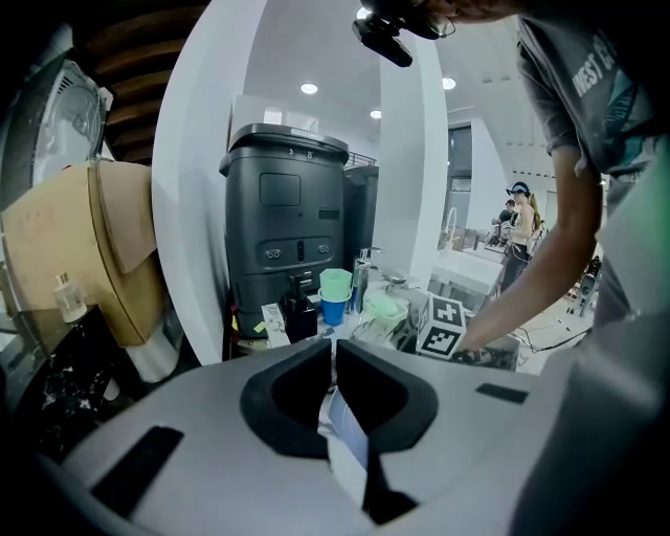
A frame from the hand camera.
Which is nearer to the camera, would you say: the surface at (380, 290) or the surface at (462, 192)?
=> surface at (380, 290)
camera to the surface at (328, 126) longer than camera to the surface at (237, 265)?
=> Yes.
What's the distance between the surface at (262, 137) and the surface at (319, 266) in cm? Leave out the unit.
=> 57.8
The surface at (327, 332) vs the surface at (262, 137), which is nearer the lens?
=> surface at (327, 332)
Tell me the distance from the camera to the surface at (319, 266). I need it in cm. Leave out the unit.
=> 74.5
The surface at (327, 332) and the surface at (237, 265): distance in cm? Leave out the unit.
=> 48.4
